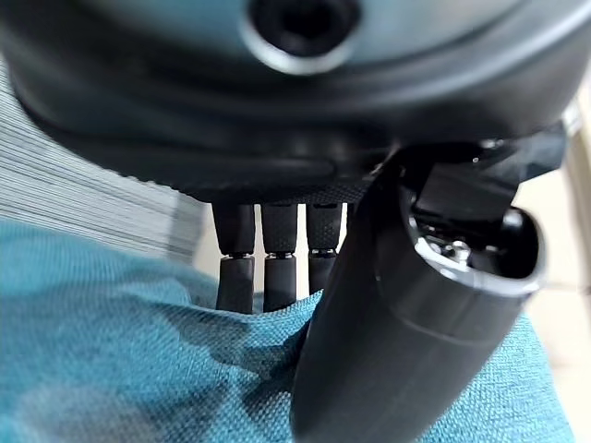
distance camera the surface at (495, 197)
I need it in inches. Roughly 2.6 in from the viewpoint.
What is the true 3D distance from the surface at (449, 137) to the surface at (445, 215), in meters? approx 0.019 m
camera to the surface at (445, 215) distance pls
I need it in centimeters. 6.6 cm.
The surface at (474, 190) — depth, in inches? The depth is 2.5 in.
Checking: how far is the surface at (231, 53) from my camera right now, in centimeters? Around 4.7 cm.
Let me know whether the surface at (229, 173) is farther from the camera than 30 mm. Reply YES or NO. YES
